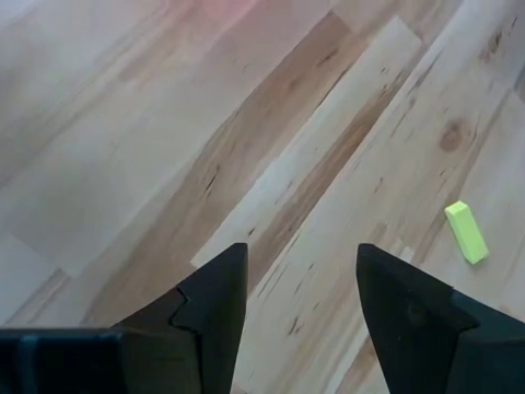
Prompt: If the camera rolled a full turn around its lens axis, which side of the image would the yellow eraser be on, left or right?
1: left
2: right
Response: 2: right

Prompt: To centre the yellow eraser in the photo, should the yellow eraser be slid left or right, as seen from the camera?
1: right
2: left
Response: 2: left

